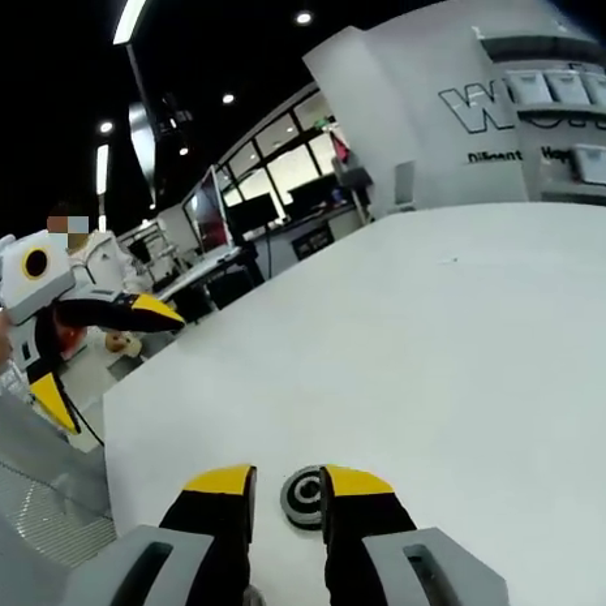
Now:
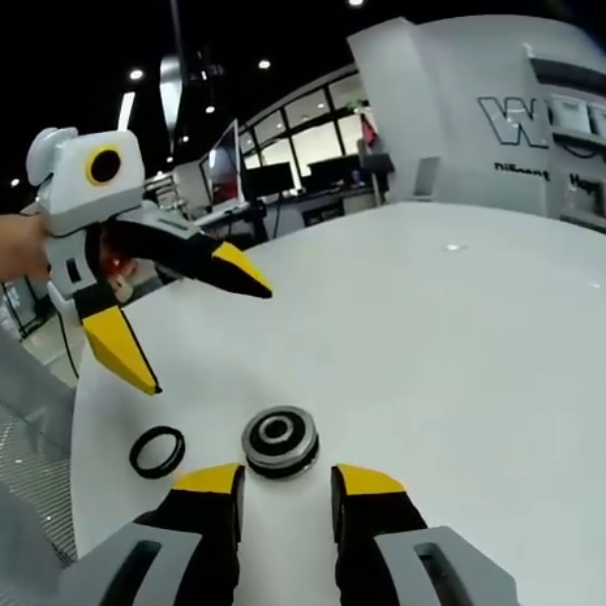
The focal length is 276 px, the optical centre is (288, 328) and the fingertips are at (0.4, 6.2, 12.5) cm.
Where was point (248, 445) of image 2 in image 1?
[285, 503]
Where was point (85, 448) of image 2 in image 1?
[123, 507]
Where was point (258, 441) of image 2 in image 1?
[295, 500]
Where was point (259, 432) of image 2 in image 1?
[295, 492]
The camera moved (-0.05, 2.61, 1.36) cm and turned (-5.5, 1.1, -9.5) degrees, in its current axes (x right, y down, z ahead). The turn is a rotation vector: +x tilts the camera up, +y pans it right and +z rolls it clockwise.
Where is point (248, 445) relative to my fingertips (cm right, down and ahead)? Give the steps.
Match in image 1: (285, 503)
Lens distortion: too large to triangulate
Depth ≈ 14.0 cm
Right of the camera ≈ -2.2 cm
Down from the camera ≈ 6.3 cm
Offset = (right, down, depth) − fingertips = (-2.2, 6.3, 14.0) − (0.4, 6.2, 12.5) = (-2.6, 0.1, 1.5) cm
Would closing now pinch that exact spot? maybe
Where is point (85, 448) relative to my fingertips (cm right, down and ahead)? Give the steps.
Match in image 1: (123, 507)
Lens distortion: too large to triangulate
Depth ≈ 17.6 cm
Right of the camera ≈ -17.8 cm
Down from the camera ≈ 10.5 cm
Offset = (right, down, depth) − fingertips = (-17.8, 10.5, 17.6) − (0.4, 6.2, 12.5) = (-18.2, 4.3, 5.1) cm
Would closing now pinch that exact spot? no
